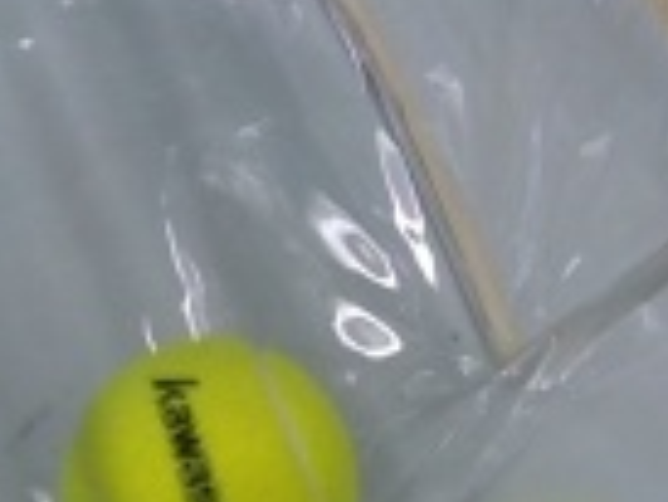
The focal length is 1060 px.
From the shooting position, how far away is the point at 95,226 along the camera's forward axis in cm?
32.4

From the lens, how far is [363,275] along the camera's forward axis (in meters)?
0.339

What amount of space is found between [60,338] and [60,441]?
30 millimetres

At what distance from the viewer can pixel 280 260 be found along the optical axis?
0.334 metres

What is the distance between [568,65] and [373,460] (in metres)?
0.159

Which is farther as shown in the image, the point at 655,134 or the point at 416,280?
the point at 655,134

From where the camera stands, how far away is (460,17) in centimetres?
37.8

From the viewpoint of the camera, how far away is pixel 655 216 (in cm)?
36.9

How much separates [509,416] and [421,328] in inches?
1.47

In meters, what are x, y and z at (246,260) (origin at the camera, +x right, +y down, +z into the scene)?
(-0.028, 0.003, 0.332)

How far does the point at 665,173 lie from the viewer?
376 millimetres

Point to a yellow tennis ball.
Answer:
(207, 489)

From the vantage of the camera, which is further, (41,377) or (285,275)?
(285,275)

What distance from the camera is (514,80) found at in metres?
0.375

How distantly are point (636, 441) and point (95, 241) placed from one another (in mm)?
179

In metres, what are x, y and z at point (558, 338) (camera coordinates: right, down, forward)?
(0.070, 0.027, 0.346)

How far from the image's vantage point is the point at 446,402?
0.331 m
